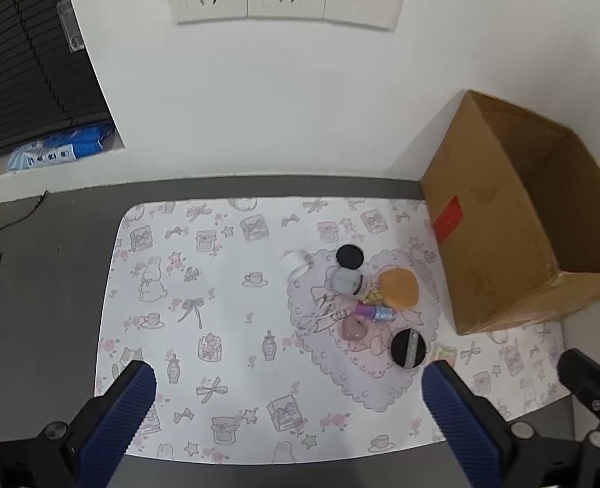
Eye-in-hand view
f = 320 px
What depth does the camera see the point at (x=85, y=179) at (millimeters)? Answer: 469 millimeters
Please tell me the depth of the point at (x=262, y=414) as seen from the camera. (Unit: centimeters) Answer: 34.4 centimeters
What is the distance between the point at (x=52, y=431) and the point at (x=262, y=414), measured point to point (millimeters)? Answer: 329 millimeters
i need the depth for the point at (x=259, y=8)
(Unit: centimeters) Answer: 27.0 centimeters
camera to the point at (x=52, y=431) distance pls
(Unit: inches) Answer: 2.2 inches
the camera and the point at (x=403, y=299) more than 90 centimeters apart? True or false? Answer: false
